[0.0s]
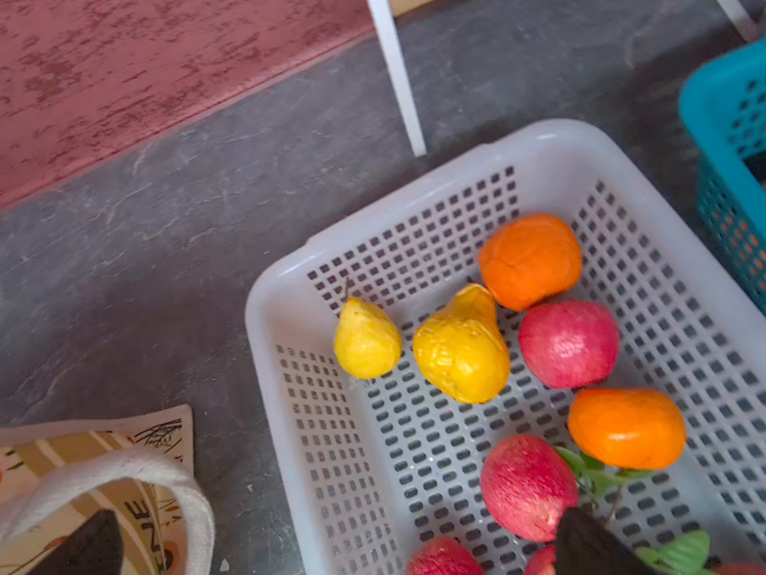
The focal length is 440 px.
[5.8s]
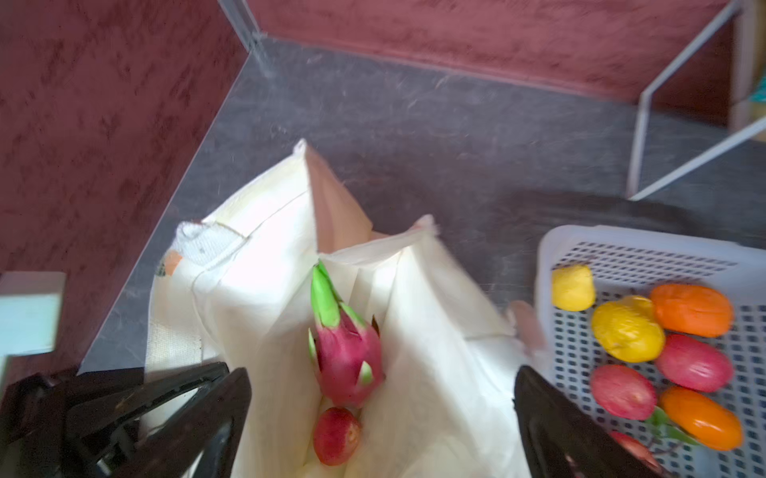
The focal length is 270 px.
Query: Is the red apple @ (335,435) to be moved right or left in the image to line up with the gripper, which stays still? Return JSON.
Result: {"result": "right"}
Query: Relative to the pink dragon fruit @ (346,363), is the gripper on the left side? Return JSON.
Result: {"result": false}
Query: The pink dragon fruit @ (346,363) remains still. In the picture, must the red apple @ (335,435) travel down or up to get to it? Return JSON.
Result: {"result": "up"}
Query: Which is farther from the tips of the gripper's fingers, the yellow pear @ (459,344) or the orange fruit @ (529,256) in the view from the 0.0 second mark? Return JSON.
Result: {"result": "orange fruit"}
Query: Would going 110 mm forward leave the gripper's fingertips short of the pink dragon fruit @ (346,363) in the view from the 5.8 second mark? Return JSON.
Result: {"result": true}
